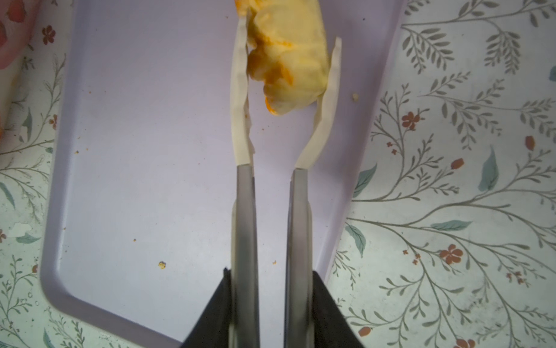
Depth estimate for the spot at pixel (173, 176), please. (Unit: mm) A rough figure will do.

185 mm

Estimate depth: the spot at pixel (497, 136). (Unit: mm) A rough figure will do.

158 mm

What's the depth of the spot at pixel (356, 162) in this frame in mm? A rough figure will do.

169 mm

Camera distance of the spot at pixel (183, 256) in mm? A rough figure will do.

192 mm

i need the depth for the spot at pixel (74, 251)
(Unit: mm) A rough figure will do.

205 mm

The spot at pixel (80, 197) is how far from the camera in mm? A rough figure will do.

198 mm

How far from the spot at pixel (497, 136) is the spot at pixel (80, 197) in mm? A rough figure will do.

370 mm

